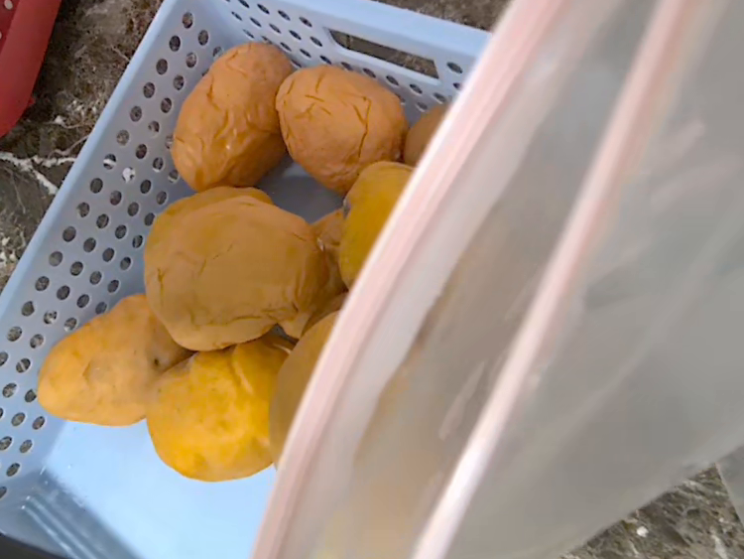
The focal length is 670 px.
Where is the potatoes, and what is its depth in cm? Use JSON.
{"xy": [232, 269], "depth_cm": 28.5}
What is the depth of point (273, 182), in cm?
40.5
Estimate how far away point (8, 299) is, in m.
0.354
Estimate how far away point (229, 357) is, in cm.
32.3
